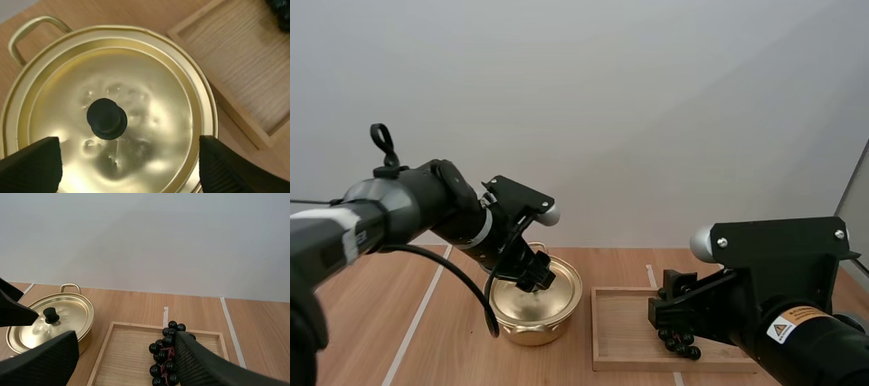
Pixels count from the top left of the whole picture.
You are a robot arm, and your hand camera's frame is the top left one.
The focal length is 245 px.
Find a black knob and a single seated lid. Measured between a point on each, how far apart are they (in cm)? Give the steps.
Black knob: pixel (107, 118), depth ≈ 16.5 cm
Single seated lid: pixel (139, 92), depth ≈ 19.7 cm
Difference in the image plane ≈ 2.5 cm
Depth difference = 19.7 - 16.5 = 3.2 cm
Total distance = sqrt(difference in the image plane^2 + depth difference^2) = sqrt(2.5^2 + 3.2^2) = 4.1 cm
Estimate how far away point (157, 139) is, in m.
0.19
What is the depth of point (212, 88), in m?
0.26
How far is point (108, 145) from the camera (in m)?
0.18
